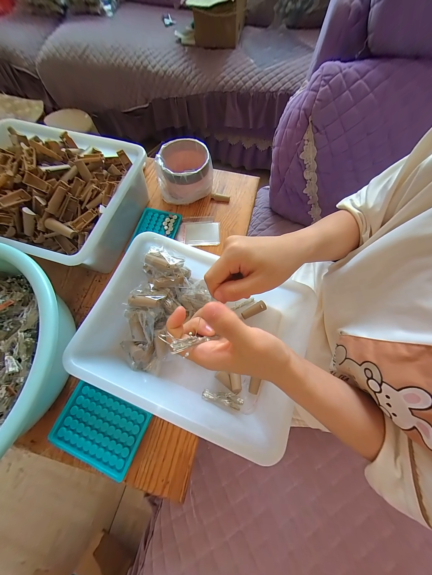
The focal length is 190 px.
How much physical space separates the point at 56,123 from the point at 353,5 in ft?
4.230

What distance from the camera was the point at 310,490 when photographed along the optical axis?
0.354 meters

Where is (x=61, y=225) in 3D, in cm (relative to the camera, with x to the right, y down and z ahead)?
(-27.6, -11.1, 33.4)

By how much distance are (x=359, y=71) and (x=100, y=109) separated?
4.127ft

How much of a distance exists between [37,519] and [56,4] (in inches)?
93.77

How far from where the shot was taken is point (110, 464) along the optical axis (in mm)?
274

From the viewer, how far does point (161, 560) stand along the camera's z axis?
13.33 inches

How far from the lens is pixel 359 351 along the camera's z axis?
0.712ft

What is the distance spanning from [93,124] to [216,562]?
5.411 ft

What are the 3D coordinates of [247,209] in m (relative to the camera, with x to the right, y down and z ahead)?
(0.080, -0.196, 0.472)

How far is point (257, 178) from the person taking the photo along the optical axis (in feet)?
1.650

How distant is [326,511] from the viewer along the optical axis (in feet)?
1.128

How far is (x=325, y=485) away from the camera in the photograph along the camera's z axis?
35.6 cm

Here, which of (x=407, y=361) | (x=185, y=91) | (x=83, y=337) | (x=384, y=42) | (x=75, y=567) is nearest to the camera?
(x=407, y=361)

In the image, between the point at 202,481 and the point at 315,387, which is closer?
the point at 315,387

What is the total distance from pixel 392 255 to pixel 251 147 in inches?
43.54

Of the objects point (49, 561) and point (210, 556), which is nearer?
point (210, 556)

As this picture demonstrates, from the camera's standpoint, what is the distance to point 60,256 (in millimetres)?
310

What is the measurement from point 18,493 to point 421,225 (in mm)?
1325

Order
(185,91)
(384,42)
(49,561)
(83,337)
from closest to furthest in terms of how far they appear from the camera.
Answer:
(83,337)
(384,42)
(49,561)
(185,91)

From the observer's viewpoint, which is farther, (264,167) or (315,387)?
(264,167)

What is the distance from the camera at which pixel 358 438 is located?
0.671 ft

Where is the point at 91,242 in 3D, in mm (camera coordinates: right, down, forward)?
(-214, -78, 321)
